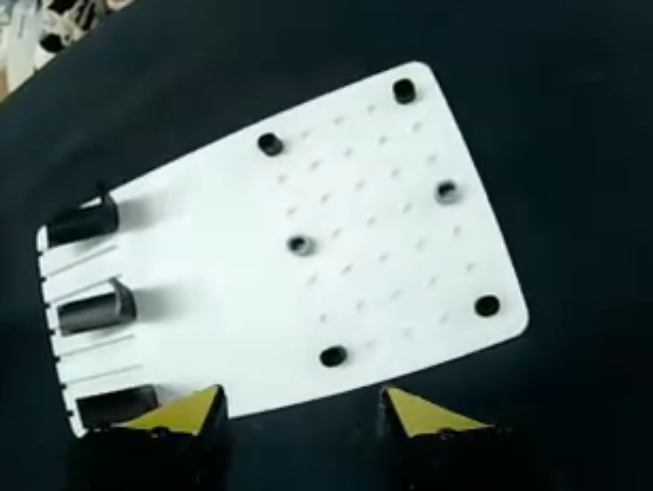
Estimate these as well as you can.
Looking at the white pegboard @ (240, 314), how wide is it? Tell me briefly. Close to 15.8cm.
